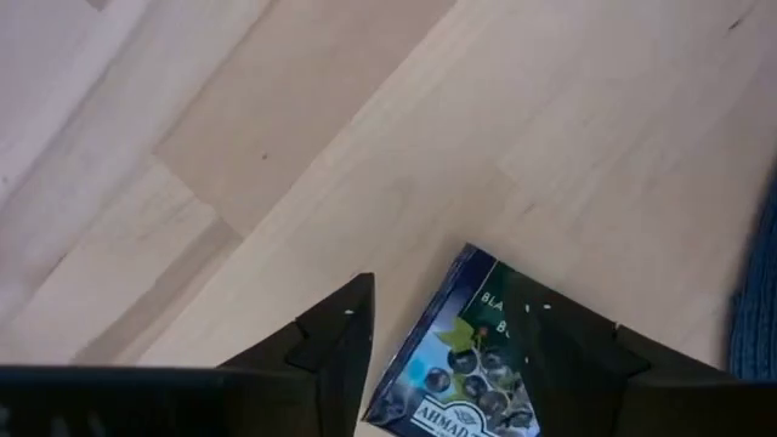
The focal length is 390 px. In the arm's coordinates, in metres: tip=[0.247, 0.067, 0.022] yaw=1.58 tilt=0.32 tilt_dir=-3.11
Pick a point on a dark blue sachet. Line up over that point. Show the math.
Dark blue sachet: pixel (461, 365)
Spot straight below the gripper: (422, 274)
Gap right in the image ≈ 0.014 m
Gap up in the image ≈ -0.031 m
Image right, in the arm's axes = (cos(yaw), sin(yaw)) = (cos(1.58), sin(1.58)) = (-0.009, 1.000)
Image up, in the arm's axes = (-sin(yaw), cos(yaw)) = (-1.000, -0.009)
Move = gap right × image right + gap up × image up = 0.014 × (-0.009, 1.000) + (-0.031) × (-1.000, -0.009) = (0.031, 0.014) m
Goal = tip + move = (0.247, 0.067) + (0.031, 0.014) = (0.278, 0.081) m
Distance to move = √(0.031² + 0.014²) = 0.034 m
Lined up already (within 0.02 m)? 0.034 ≥ 0.02, so no
